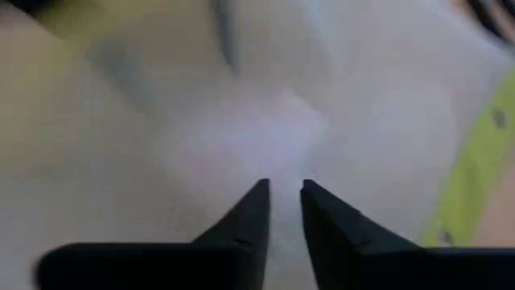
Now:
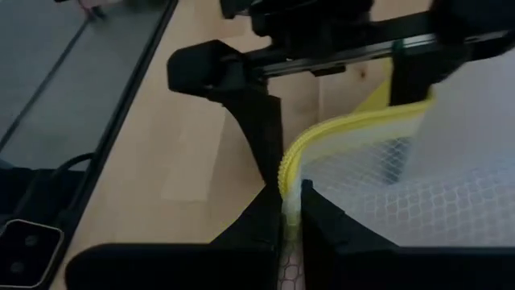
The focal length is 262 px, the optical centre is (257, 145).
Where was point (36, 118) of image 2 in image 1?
out of view
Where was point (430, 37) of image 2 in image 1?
out of view
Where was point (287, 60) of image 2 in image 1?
moved
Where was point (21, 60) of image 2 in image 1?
out of view
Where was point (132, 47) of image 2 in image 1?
out of view
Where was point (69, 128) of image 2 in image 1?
out of view
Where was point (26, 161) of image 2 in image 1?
out of view
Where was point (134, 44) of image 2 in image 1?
out of view
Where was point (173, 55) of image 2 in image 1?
moved
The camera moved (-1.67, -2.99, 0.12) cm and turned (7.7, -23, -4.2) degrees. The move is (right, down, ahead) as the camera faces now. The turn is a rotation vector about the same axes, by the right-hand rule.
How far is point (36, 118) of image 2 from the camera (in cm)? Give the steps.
Same point in image 1: out of view, so can't triangulate
Depth ≈ 178.7 cm
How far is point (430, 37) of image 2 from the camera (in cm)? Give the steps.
Same point in image 1: out of view, so can't triangulate
Depth ≈ 11.7 cm
